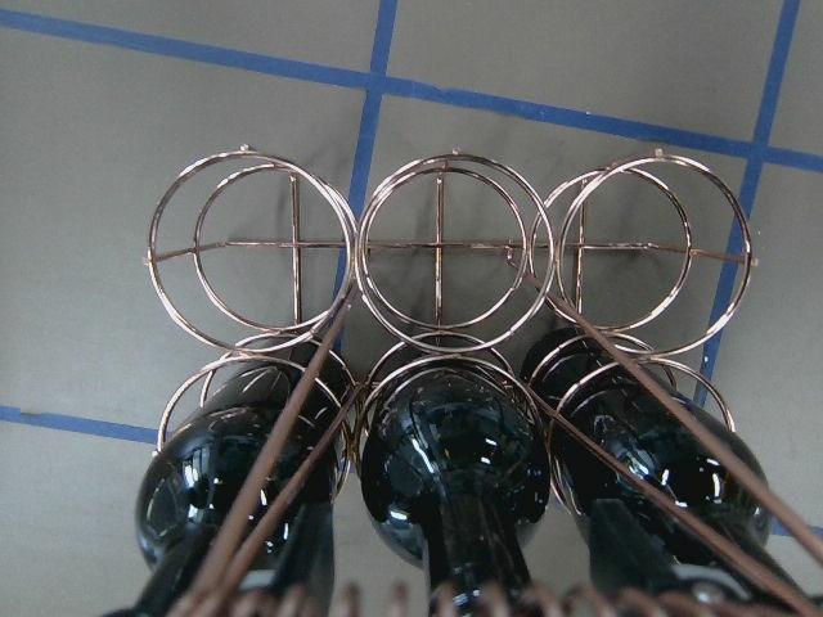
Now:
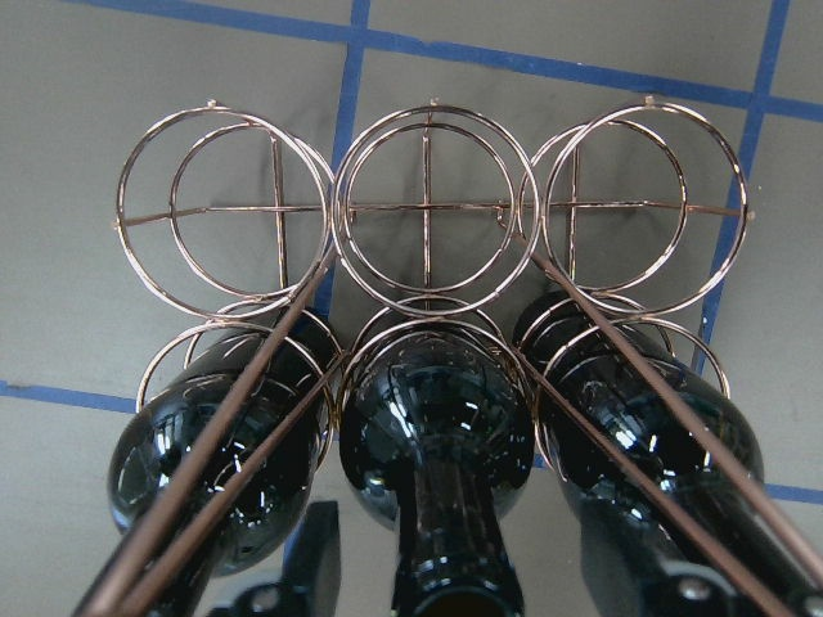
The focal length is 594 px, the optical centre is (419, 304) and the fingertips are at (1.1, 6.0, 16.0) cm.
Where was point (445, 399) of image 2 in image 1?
[465, 435]
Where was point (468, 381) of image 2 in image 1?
[486, 417]
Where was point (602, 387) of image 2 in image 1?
[613, 421]
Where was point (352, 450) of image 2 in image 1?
[374, 484]
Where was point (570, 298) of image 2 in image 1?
[580, 337]
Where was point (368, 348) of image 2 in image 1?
[386, 384]
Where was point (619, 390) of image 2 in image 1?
[630, 424]
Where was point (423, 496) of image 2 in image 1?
[450, 531]
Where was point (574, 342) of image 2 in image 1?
[587, 379]
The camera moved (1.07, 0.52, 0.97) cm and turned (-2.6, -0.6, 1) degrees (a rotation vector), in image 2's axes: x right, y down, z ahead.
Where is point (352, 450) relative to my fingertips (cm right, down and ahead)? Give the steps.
Match in image 1: (374, 484)
Lens distortion: small
Corrected for the turn = (374, 484) rotated by (2.6, 0.6, -1) degrees = (384, 456)
Disparity in x = 384 - 352 = 32 px
Pixels from centre = 384 - 419 = -35 px
Depth = (focal length * move right - pixels from centre * move ahead) / disparity = (594 * 1.07 - (-35) * 0.97) / 32 = (635.58 - (-33.95)) / 32 = 669.53 / 32 = 20.9 cm
Right of the camera = (x - centre x) * depth / focal length = (352 - 419) * 20.9 / 594 = -2.4 cm
Down from the camera = (y - centre y) * depth / focal length = (450 - 304) * 20.9 / 594 = 5.1 cm
Offset = (right, down, depth) - fingertips = (-2.4, 5.1, 20.9) - (1.1, 6.0, 16.0) = (-3.5, -0.9, 4.9) cm
Between the fingers? no
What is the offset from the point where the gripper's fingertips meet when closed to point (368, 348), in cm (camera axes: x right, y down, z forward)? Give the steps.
Match in image 1: (386, 384)
Lens distortion: small
Corrected for the turn = (386, 384) rotated by (2.6, 0.6, -1) degrees = (394, 357)
Disparity in x = 394 - 368 = 26 px
Pixels from centre = 394 - 419 = -25 px
Depth = (focal length * move right - pixels from centre * move ahead) / disparity = (594 * 1.07 - (-25) * 0.97) / 26 = (635.58 - (-24.25)) / 26 = 659.83 / 26 = 25.4 cm
Right of the camera = (x - centre x) * depth / focal length = (368 - 419) * 25.4 / 594 = -2.2 cm
Down from the camera = (y - centre y) * depth / focal length = (348 - 304) * 25.4 / 594 = 1.9 cm
Offset = (right, down, depth) - fingertips = (-2.2, 1.9, 25.4) - (1.1, 6.0, 16.0) = (-3.3, -4.1, 9.4) cm
Between the fingers? no
